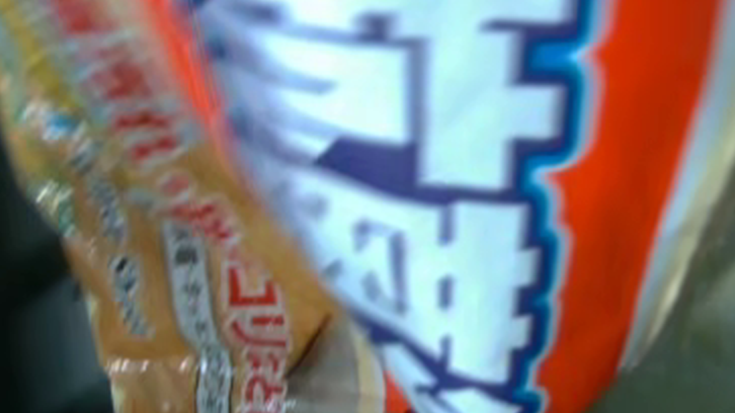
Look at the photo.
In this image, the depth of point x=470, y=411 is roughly 6.7 centimetres.
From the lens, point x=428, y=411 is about 7.1 centimetres away.
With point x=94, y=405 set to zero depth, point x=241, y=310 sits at -3.4 centimetres.
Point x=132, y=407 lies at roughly 12.9 centimetres from the camera.
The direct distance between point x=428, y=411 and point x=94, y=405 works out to 10.1 centimetres.
